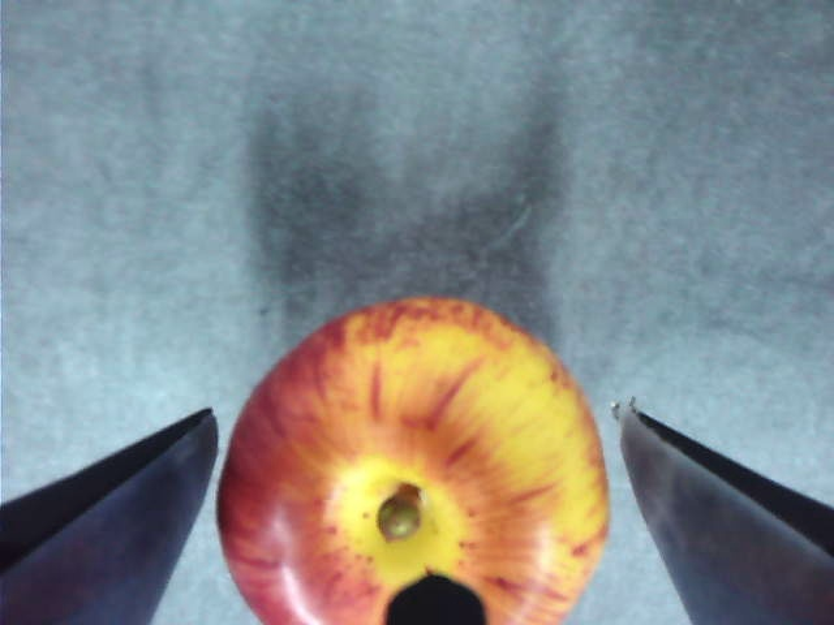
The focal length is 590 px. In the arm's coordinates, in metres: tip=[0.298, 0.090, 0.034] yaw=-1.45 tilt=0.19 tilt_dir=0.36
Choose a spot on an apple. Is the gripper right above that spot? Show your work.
Apple: pixel (415, 456)
Where the gripper would land: (426, 423)
Error right in the picture ≈ -0.001 m
Error up in the picture ≈ 0.009 m (as if seen from straight overhead; perspective puts the point's pixel below the landing spot)
Picture right, in the arm's axes = (cos(yaw), sin(yaw)) = (cos(-1.45), sin(-1.45)) = (0.121, -0.993)
Picture up, in the arm's axes = (-sin(yaw), cos(yaw)) = (0.993, 0.121)
Move = error right × picture right + error up × picture up = -0.001 × (0.121, -0.993) + 0.009 × (0.993, 0.121) = (0.009, 0.002) m
Target = tip + move = (0.298, 0.090) + (0.009, 0.002) = (0.307, 0.092) m
Distance to move = √(0.009² + 0.002²) = 0.009 m
Lined up (within 0.02 m)? 0.009 < 0.02, so yes
